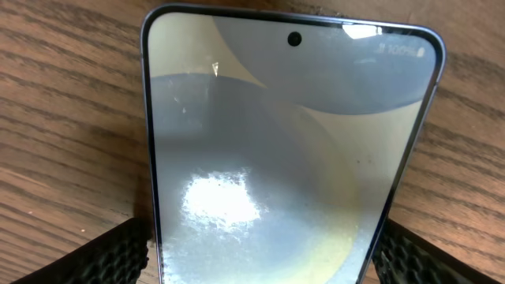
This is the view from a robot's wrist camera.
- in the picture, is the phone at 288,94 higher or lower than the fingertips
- higher
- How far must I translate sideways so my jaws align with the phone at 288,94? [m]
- 0.010 metres right
